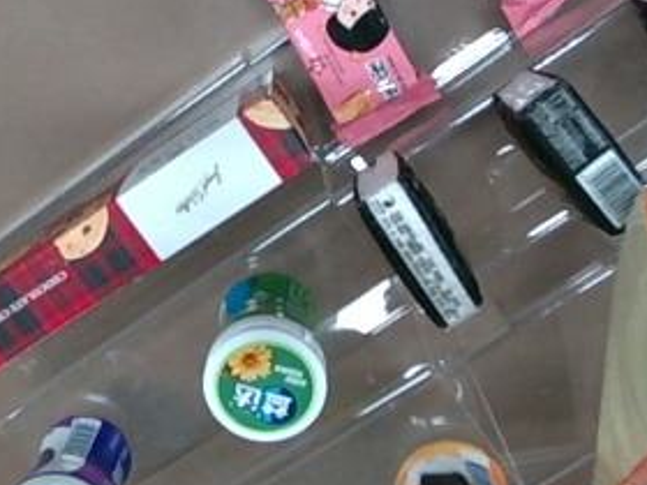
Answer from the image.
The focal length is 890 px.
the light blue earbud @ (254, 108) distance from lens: No light blue earbud in view.
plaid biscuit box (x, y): (107, 241)
